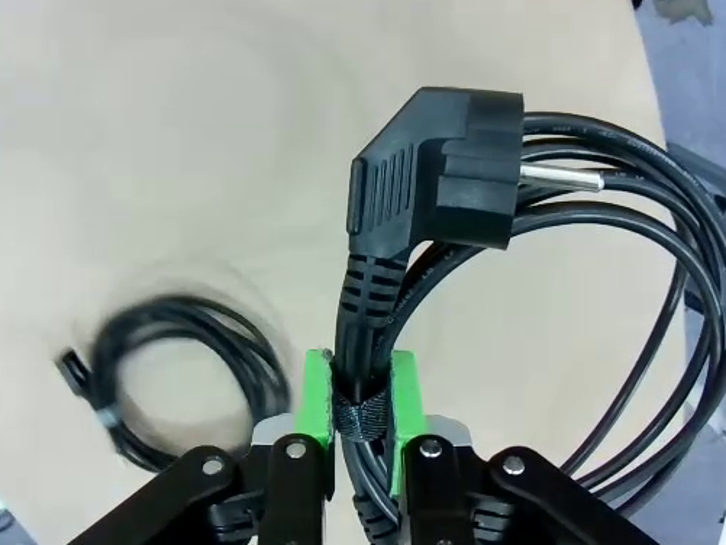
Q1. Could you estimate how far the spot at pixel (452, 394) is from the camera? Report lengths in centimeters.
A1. 34.9cm

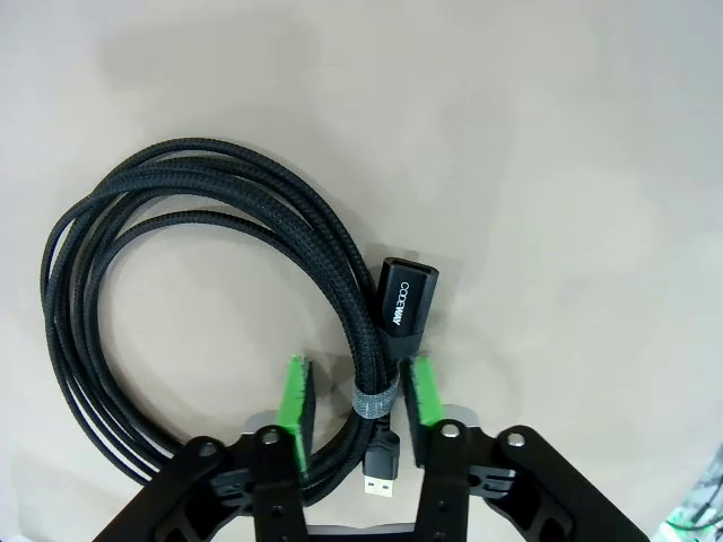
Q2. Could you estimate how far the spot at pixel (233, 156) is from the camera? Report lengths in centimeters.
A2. 12.7cm

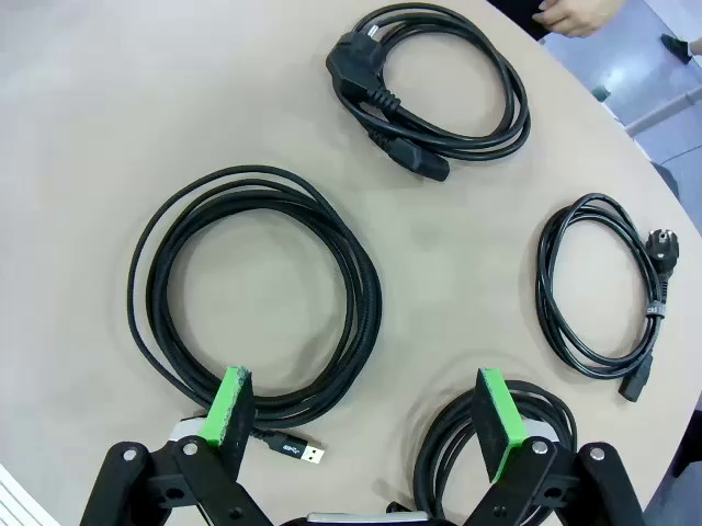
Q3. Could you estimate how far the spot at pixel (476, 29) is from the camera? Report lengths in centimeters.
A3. 29.0cm

